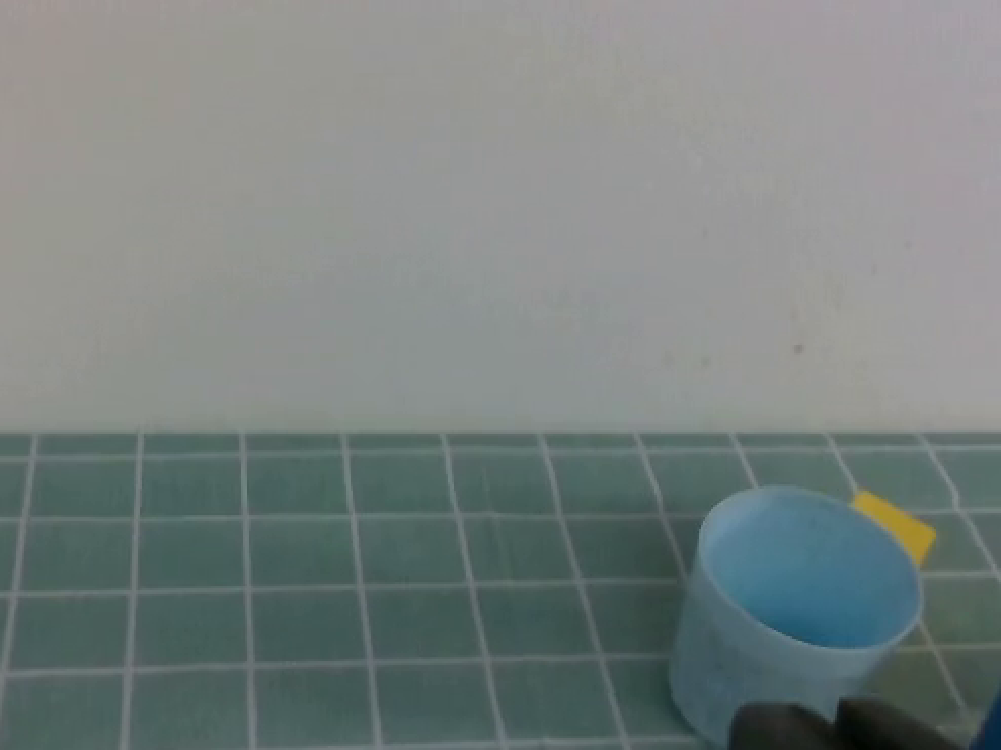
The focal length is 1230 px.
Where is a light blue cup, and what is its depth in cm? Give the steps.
Pixel: (789, 613)
Edge pixels: (686, 722), (860, 511)
Apparent size = √((860 - 686)² + (722 - 511)²) = 273 px
Actual size ≈ 10.6 cm
Distance from the camera = focal length · actual size / apparent size = 1230 · 10.6 / 273 = 47.8 cm
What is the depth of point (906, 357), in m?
0.611
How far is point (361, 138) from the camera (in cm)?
49.9
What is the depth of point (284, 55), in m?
0.475
